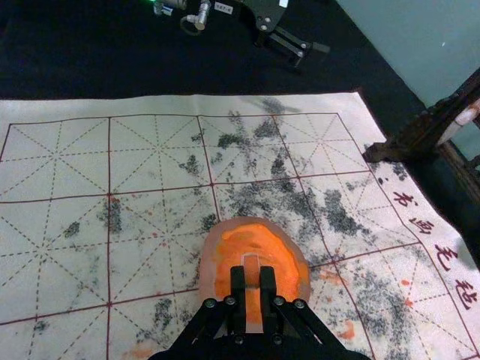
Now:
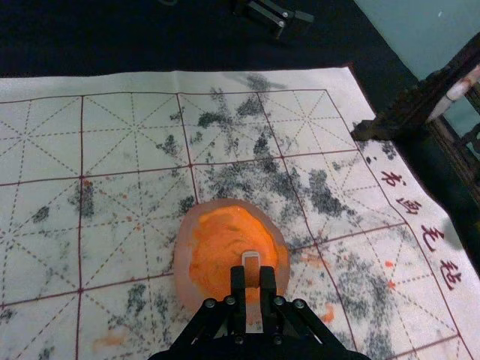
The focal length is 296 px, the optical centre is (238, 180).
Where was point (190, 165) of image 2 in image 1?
[211, 184]
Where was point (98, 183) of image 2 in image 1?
[125, 200]
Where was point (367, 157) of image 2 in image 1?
[379, 178]
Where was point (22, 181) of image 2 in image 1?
[53, 198]
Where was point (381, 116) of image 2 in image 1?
[391, 139]
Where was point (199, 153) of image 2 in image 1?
[219, 173]
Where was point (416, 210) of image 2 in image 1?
[429, 230]
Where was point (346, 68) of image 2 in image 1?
[356, 93]
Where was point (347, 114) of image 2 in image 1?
[359, 137]
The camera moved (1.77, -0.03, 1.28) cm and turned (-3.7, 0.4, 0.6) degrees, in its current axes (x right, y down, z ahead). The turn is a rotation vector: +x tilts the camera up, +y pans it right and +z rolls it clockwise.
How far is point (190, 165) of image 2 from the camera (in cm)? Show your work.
Match in image 1: (211, 184)
Lens distortion: small
With the camera's turn undone = (211, 184) rotated by (3.7, -0.4, -0.6) degrees = (209, 165)
Shift in x = 209 - 190 = 19 px
Pixels from centre = 209 - 238 = -29 px
Depth = (focal length × move right - pixels from centre × move ahead) / shift = (296 × 1.77 - (-29) × 1.28) / 19 = (523.92 - (-37.12)) / 19 = 561.04 / 19 = 29.5 cm
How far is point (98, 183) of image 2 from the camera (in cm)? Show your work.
Match in image 1: (125, 200)
Lens distortion: small
With the camera's turn undone = (125, 200) rotated by (3.7, -0.4, -0.6) degrees = (123, 182)
Shift in x = 123 - 98 = 25 px
Pixels from centre = 123 - 238 = -115 px
Depth = (focal length × move right - pixels from centre × move ahead) / shift = (296 × 1.77 - (-115) × 1.28) / 25 = (523.92 - (-147.2)) / 25 = 671.12 / 25 = 26.8 cm
